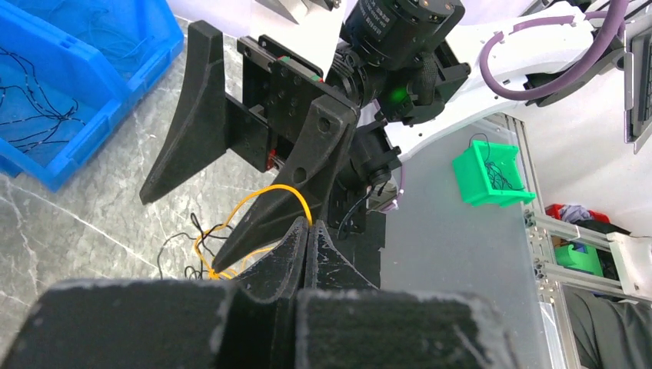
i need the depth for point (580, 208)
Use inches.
71.2 inches
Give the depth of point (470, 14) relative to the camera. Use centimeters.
60.8 centimeters
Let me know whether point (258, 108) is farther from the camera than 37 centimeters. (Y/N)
N
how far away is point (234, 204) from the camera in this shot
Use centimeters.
51.9 centimeters
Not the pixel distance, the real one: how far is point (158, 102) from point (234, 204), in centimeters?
21.0 centimeters
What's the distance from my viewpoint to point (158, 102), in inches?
21.1 inches
